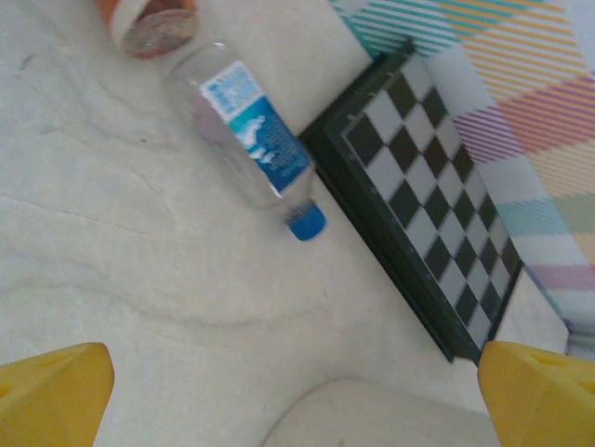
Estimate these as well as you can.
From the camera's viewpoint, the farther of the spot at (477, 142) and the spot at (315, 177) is the spot at (477, 142).
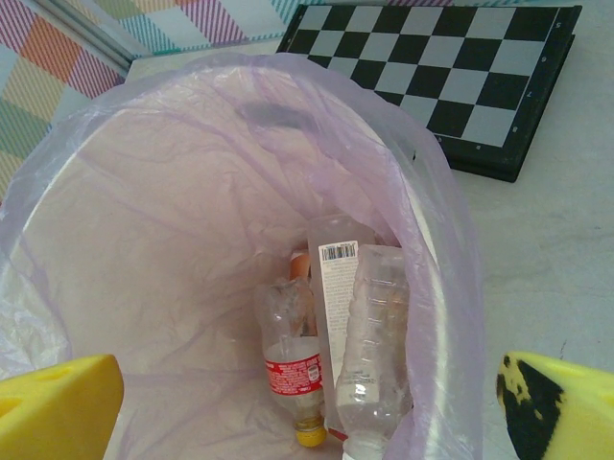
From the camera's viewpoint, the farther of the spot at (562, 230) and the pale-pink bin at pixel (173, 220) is the spot at (562, 230).
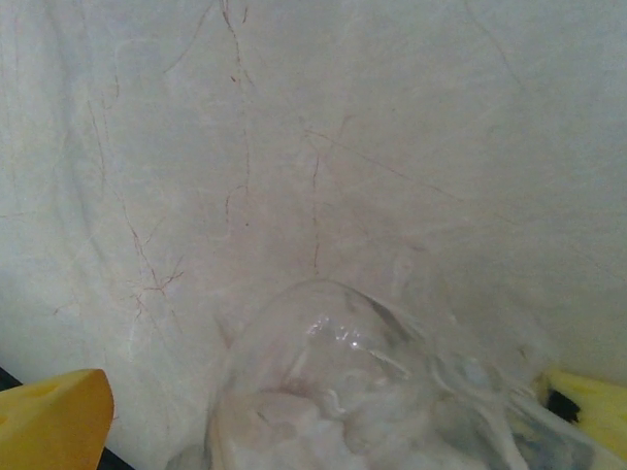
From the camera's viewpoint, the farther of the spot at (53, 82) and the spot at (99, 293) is the spot at (99, 293).
